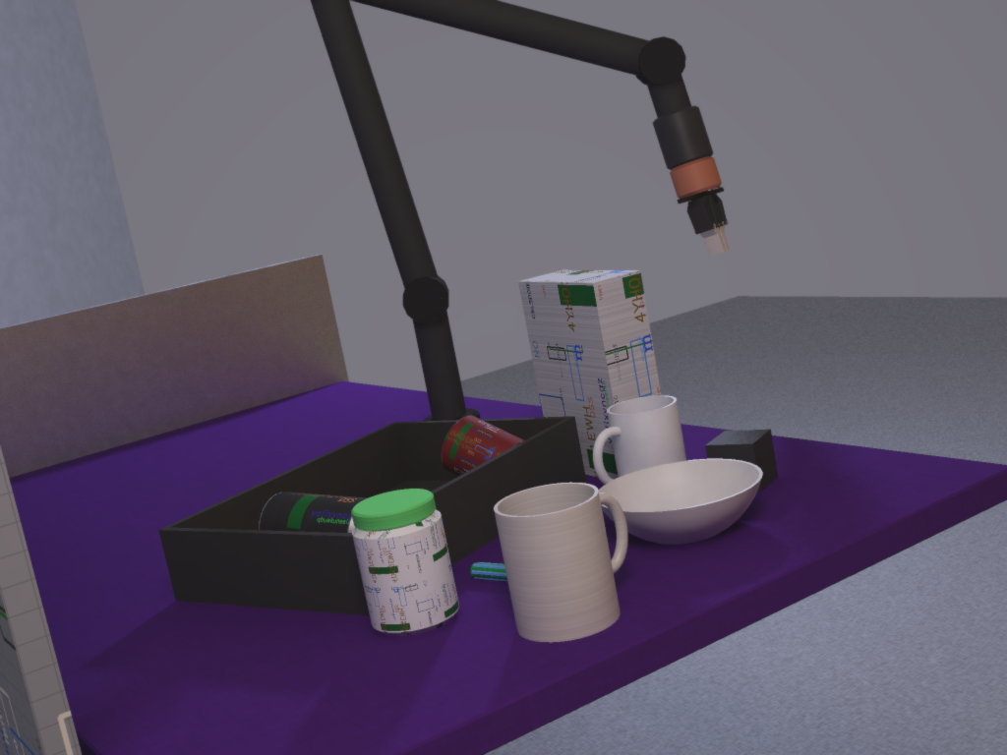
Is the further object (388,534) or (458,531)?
(458,531)

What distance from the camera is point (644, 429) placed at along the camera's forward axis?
1.352 metres

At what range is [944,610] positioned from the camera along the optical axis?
288.6 cm

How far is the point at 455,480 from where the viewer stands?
130.1 centimetres

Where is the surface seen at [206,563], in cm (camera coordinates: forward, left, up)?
(129.8, 28.9, -18.1)

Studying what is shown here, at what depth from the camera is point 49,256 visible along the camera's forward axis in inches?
210.86

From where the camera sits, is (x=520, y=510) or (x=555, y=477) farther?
(x=555, y=477)

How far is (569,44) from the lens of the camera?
5.649 feet

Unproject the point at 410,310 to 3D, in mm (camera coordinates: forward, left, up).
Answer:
(1739, 121, 88)

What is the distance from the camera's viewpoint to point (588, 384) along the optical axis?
1.459 m

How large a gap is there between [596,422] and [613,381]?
6.4 centimetres

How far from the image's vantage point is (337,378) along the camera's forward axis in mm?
2440

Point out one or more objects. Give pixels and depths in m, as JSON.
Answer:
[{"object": "jar", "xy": [404, 562], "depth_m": 1.106}]

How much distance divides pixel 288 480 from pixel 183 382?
878 mm

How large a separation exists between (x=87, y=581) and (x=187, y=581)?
0.675 ft

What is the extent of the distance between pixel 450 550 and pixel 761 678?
1.617 meters

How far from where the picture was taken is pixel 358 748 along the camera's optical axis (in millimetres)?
930

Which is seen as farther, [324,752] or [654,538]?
[654,538]
